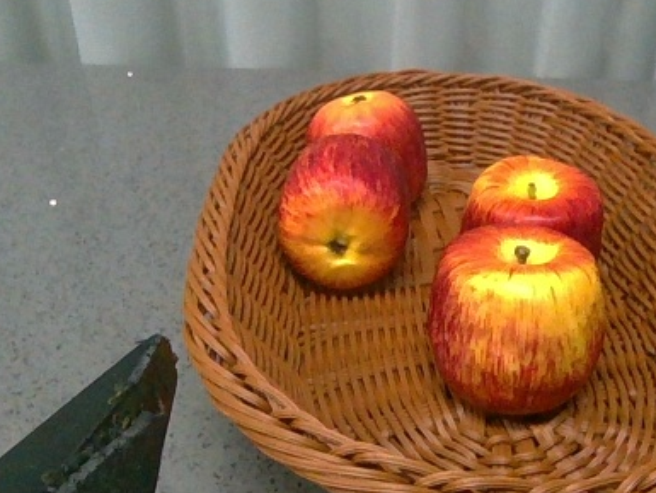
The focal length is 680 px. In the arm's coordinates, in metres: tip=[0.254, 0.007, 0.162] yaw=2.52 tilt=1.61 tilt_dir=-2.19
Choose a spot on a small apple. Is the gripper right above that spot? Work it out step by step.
Small apple: pixel (375, 115)
Where the gripper would land: below the image
Gap right in the image ≈ -0.012 m
Gap up in the image ≈ 0.268 m
Image right, in the arm's axes = (cos(yaw), sin(yaw)) = (cos(2.52), sin(2.52)) = (-0.813, 0.582)
Image up, in the arm's axes = (-sin(yaw), cos(yaw)) = (-0.582, -0.813)
Move = gap right · image right + gap up · image up = -0.012 · (-0.813, 0.582) + 0.268 · (-0.582, -0.813) = (-0.146, -0.225) m
Goal = tip + move = (0.254, 0.007) + (-0.146, -0.225) = (0.108, -0.218) m
Distance to move = √((-0.146)² + (-0.225)²) = 0.268 m
Lined up (within 0.02 m)? 0.268 ≥ 0.02, so no
